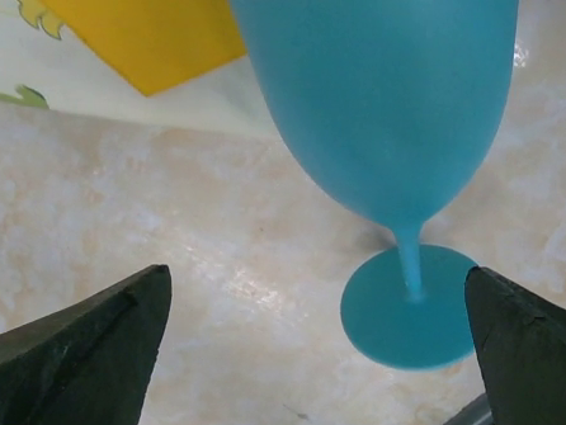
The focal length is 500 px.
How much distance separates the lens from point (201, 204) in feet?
0.852

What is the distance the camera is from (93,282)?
286 millimetres

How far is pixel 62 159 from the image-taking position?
0.820ft

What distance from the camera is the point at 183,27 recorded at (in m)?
0.186

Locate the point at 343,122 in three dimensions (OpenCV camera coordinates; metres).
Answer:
(0.017, -0.025, 0.135)

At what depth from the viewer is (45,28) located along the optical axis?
0.191 m

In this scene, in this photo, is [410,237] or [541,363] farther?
[410,237]

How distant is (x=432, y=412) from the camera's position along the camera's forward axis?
33.2 cm

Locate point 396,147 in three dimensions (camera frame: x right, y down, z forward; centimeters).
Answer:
(3.2, -1.8, 13.8)

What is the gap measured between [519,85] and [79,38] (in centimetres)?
18.9

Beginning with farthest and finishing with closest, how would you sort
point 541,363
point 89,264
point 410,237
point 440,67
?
point 89,264
point 410,237
point 440,67
point 541,363

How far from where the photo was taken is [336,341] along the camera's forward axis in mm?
302

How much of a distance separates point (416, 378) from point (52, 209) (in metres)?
0.237

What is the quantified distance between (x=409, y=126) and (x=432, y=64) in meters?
0.019

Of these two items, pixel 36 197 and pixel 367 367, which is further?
pixel 367 367

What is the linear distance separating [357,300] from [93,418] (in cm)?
15.9

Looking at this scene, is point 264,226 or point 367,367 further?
point 367,367

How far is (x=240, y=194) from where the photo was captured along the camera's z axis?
0.840 feet

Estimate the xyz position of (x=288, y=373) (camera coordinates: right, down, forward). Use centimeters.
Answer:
(0.4, 10.2, 31.6)

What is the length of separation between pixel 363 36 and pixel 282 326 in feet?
0.704

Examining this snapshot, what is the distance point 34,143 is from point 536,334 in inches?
9.19

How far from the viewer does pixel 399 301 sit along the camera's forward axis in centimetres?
23.3

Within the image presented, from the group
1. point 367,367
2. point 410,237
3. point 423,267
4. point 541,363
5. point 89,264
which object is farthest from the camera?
point 367,367
